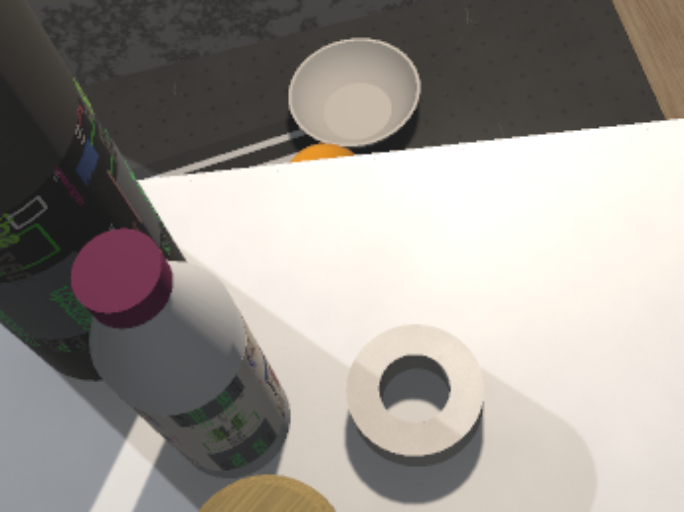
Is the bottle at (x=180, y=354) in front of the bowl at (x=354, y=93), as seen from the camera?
yes
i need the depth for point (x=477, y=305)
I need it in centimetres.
45
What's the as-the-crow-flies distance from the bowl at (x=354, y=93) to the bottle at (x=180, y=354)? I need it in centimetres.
65
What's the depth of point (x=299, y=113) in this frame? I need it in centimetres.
90
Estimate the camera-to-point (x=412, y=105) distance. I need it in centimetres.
88
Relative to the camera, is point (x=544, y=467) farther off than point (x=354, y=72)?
no
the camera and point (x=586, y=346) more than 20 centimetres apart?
yes
